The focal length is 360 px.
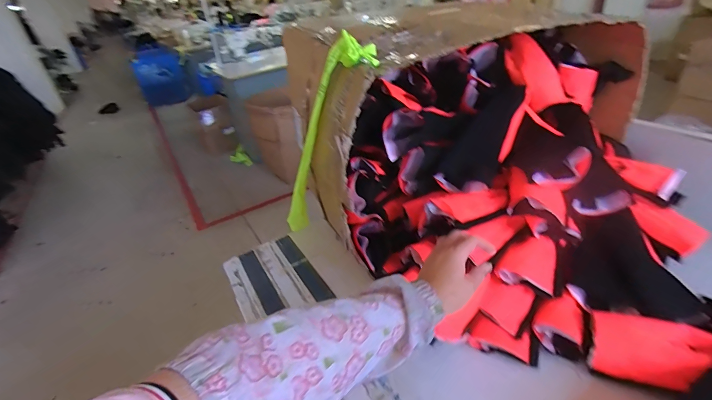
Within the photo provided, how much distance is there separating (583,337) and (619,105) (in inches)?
18.93

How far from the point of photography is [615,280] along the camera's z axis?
599mm

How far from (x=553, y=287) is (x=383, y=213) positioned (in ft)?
1.010

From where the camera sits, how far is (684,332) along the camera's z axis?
1.633 ft

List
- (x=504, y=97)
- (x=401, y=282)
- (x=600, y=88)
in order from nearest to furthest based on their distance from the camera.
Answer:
(x=401, y=282) < (x=504, y=97) < (x=600, y=88)

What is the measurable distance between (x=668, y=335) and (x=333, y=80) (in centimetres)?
60.9

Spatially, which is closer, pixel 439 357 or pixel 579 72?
pixel 439 357

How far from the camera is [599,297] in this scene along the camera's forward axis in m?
0.589

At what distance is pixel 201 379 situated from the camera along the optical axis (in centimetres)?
26.9

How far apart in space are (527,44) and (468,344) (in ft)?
1.980

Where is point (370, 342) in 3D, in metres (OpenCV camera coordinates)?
(0.016, 0.149, 0.374)

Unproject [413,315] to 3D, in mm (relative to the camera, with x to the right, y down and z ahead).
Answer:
(64, 128, 396)

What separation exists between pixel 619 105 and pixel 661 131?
0.140 m

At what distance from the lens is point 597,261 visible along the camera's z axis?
61.2 cm

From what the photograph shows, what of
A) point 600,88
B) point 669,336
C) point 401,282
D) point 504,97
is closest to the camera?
point 401,282

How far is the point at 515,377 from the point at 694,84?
2.219 m

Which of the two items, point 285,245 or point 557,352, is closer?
point 557,352

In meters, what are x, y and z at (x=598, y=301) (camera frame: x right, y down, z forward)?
(0.396, 0.166, 0.585)

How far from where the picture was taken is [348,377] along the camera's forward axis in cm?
36.0

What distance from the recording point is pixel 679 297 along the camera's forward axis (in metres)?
0.580

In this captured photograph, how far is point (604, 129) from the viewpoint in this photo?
0.750m

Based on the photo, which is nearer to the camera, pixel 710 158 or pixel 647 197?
pixel 647 197

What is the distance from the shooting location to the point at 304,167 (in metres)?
0.709
